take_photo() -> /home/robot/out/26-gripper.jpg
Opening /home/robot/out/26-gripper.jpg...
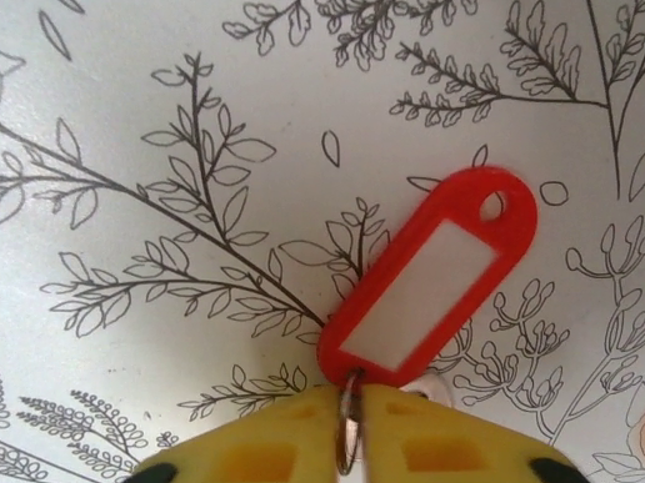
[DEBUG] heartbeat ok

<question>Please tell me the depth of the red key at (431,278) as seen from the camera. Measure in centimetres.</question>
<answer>About 8.5 cm.</answer>
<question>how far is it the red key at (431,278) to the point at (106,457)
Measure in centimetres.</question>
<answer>About 7.0 cm.</answer>
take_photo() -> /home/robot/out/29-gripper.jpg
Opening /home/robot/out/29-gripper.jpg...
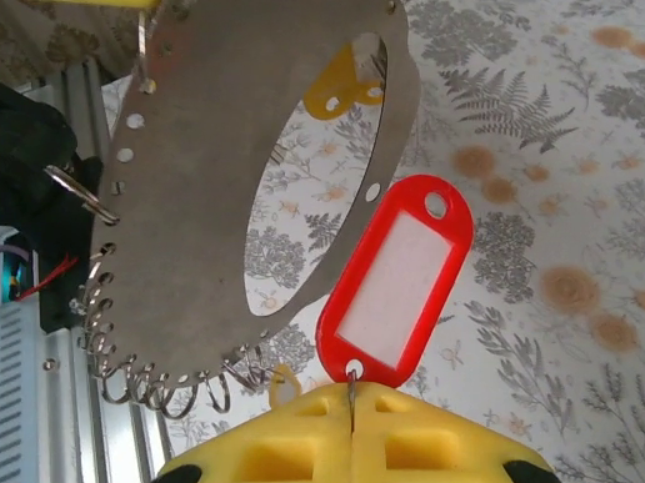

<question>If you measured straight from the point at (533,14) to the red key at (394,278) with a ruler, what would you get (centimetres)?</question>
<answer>About 58.4 cm.</answer>
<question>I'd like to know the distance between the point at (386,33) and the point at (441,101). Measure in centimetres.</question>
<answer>About 36.4 cm.</answer>
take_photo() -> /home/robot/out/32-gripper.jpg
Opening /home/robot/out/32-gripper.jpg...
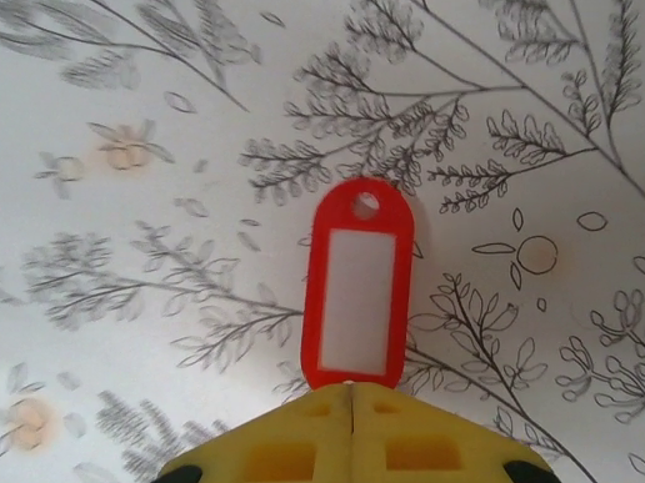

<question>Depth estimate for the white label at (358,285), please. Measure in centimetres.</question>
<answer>About 10.8 cm.</answer>
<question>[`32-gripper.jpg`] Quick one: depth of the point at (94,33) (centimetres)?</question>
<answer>About 10.7 cm.</answer>
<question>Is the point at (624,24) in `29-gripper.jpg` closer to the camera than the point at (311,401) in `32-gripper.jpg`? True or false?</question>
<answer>False.</answer>
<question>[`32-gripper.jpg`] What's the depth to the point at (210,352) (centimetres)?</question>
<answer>About 12.0 cm.</answer>
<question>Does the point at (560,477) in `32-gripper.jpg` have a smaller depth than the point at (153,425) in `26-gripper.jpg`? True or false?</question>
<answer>False.</answer>
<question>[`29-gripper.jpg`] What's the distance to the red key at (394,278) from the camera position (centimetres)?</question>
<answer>About 9.9 cm.</answer>
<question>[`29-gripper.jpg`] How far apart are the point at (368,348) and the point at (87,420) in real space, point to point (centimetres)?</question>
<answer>About 35.0 cm.</answer>
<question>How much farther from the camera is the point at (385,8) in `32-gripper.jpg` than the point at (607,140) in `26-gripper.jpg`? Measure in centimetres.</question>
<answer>2.2 cm.</answer>
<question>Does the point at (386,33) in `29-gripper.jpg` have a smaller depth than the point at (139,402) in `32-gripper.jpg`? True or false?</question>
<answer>False.</answer>
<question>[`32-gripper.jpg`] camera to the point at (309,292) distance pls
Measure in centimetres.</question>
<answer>About 11.1 cm.</answer>
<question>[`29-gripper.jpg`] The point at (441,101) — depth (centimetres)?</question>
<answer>About 49.8 cm.</answer>
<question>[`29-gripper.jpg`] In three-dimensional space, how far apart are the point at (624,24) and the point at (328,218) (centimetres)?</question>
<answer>About 40.7 cm.</answer>
